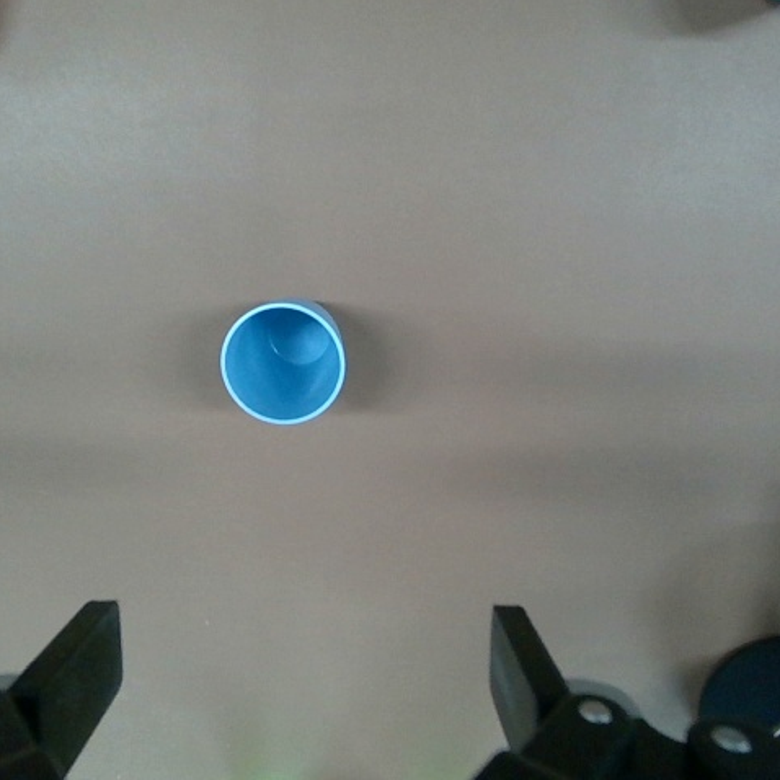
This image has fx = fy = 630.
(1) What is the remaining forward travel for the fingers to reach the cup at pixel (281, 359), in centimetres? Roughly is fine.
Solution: Around 34 cm
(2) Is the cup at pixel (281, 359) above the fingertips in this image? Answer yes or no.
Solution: Yes
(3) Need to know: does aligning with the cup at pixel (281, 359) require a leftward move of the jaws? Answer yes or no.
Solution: Yes
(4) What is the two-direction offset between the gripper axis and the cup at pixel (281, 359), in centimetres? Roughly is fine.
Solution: 4 cm to the left; 5 cm up
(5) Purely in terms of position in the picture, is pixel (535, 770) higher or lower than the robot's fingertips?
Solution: Lower
